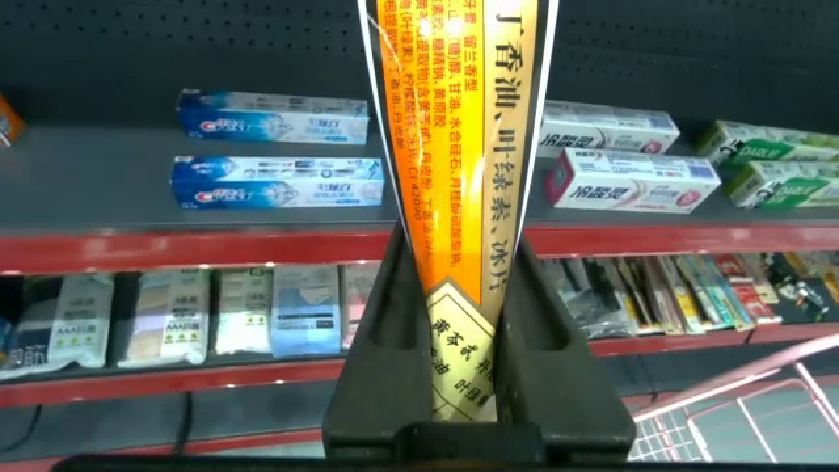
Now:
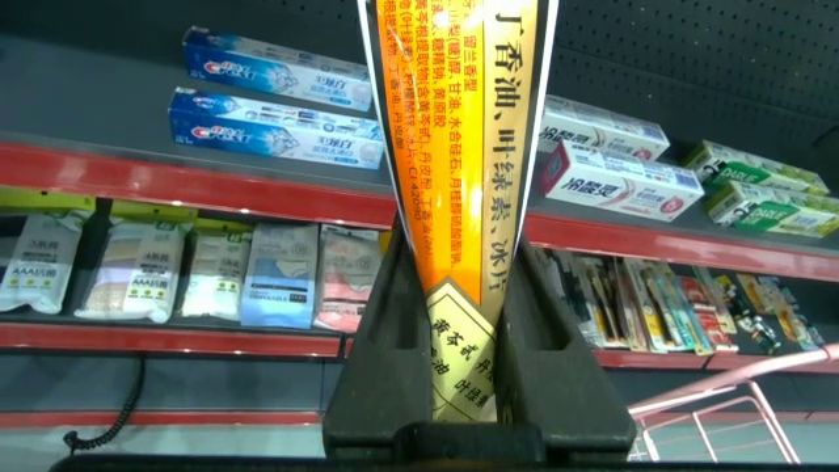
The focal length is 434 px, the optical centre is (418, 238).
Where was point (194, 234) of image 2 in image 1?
[218, 272]
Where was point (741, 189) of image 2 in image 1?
[762, 170]
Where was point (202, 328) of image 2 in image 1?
[239, 363]
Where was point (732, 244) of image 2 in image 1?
[757, 227]
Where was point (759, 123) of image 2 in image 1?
[779, 86]
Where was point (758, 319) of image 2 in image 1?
[801, 284]
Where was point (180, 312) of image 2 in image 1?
[214, 351]
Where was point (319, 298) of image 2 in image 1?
[345, 321]
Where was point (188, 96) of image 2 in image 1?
[186, 164]
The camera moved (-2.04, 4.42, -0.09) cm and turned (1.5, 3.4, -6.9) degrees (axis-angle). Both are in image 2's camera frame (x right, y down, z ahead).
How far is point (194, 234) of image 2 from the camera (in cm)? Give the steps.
Same point in image 1: (218, 272)
Lens distortion: small
Corrected for the turn = (218, 272) rotated by (-1.5, -3.4, 6.9) degrees = (182, 258)
Shift in y = 258 - 234 = 24 px
Pixels from centre = 258 - 238 = 20 px
Depth = (focal length · move down - pixels from centre · move ahead) / shift = (434 · 4.42 - 20 · (-0.09)) / 24 = (1918.28 - (-1.8)) / 24 = 1920.08 / 24 = 80.0 cm
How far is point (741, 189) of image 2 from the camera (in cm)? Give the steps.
Same point in image 1: (762, 170)
Lens distortion: small
Corrected for the turn = (762, 170) rotated by (-1.5, -3.4, 6.9) degrees = (726, 223)
Shift in y = 223 - 189 = 34 px
Pixels from centre = 223 - 238 = -15 px
Depth = (focal length · move down - pixels from centre · move ahead) / shift = (434 · 4.42 - (-15) · (-0.09)) / 34 = (1918.28 - 1.35) / 34 = 1916.93 / 34 = 56.4 cm
